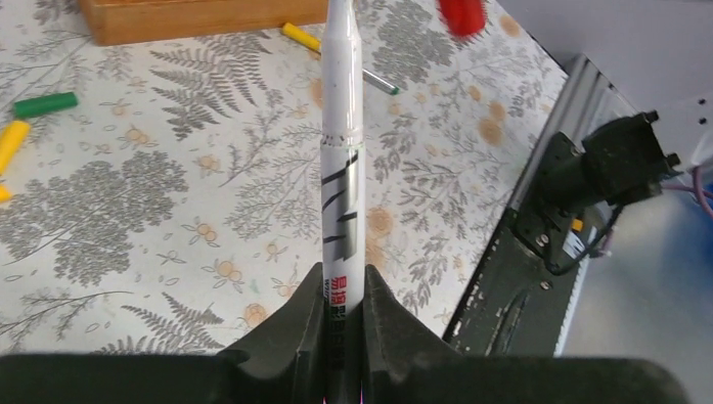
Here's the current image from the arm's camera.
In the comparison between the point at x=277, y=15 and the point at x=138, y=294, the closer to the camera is the point at x=138, y=294.
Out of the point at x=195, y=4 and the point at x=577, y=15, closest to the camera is the point at x=195, y=4.
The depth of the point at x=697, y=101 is 416 mm.
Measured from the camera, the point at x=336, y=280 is 103 mm away.
